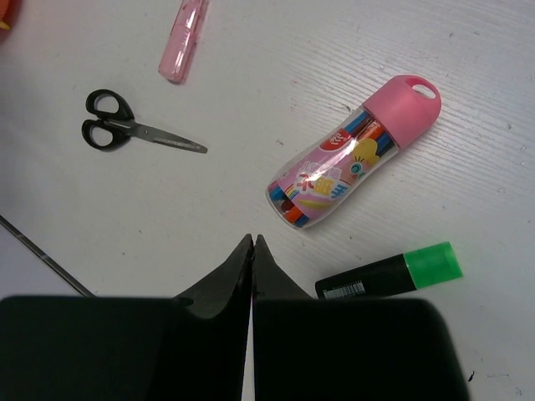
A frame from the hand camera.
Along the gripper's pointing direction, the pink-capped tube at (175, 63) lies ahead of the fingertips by 216 mm.
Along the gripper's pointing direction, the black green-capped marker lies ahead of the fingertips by 29 mm.
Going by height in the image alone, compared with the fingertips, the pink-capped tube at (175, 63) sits higher.
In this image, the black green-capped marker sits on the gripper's right.
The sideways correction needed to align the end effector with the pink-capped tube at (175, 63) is 82 mm to the left.
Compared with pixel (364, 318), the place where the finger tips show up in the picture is higher.
